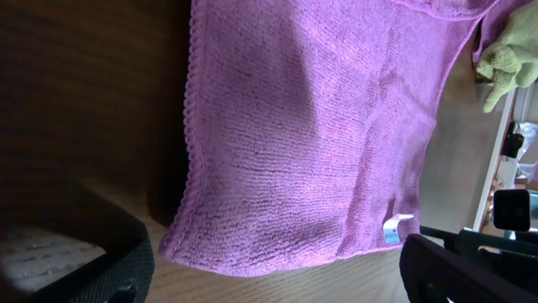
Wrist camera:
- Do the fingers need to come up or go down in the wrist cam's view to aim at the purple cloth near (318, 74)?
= up
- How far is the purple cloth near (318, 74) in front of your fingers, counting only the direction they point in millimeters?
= 78
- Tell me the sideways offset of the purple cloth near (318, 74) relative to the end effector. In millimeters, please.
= right 25
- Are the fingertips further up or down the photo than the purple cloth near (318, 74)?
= down
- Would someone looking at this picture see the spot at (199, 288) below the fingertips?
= yes
